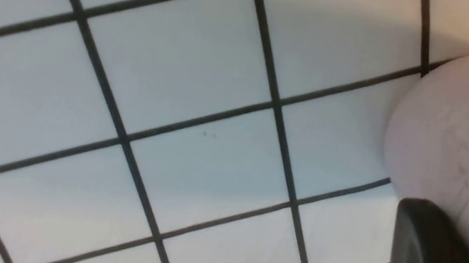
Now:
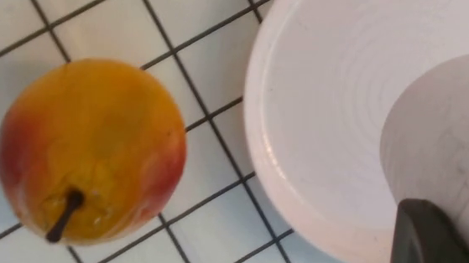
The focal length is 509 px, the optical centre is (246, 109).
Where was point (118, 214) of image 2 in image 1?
out of view
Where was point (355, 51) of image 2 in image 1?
out of view
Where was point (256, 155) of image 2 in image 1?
out of view
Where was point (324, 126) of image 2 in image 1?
out of view
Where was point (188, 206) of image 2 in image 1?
out of view
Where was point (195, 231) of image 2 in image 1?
out of view
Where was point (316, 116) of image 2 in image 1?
out of view
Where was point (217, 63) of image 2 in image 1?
out of view
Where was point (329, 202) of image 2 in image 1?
out of view
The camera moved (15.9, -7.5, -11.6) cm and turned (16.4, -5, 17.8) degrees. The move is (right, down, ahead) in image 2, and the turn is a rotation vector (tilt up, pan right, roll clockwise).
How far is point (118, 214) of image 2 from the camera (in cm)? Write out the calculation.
Match in image 1: out of view, so can't triangulate
Estimated depth ≈ 19.5 cm
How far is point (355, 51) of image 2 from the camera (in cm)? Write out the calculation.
Match in image 1: out of view, so can't triangulate
Estimated depth ≈ 28.5 cm
